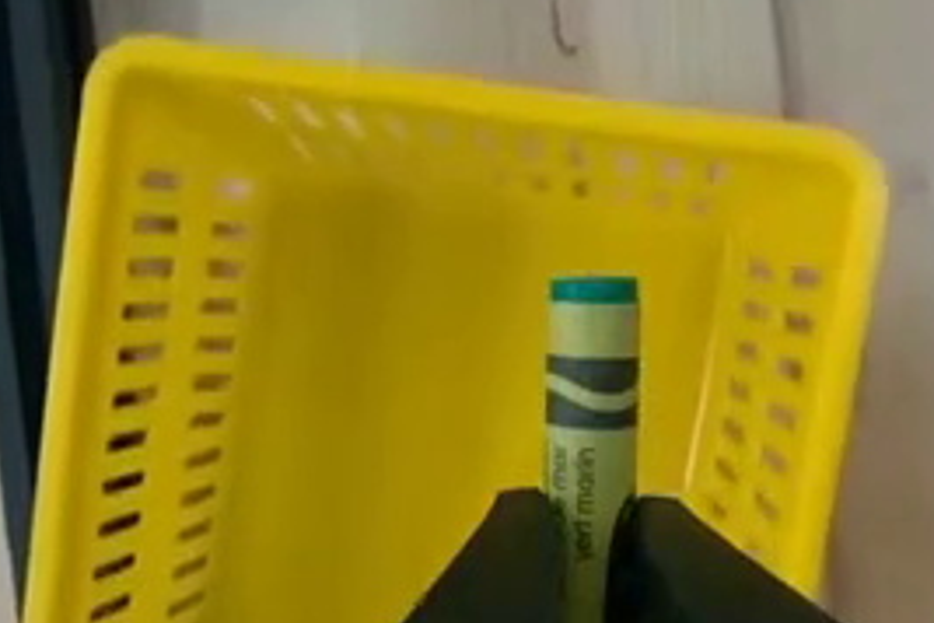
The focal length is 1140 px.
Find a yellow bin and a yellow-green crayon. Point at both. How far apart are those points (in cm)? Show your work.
Yellow bin: pixel (330, 211), depth: about 21.0 cm
Yellow-green crayon: pixel (596, 302), depth: about 9.8 cm
Gap across the image: about 4.5 cm
Depth gap = 21.0 - 9.8 = 11.2 cm
Distance = sqrt(gap across the image^2 + depth gap^2) = sqrt(4.5^2 + 11.2^2) = 12.1 cm
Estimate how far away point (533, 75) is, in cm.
21.1
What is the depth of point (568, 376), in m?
0.099
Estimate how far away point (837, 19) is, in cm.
20.4
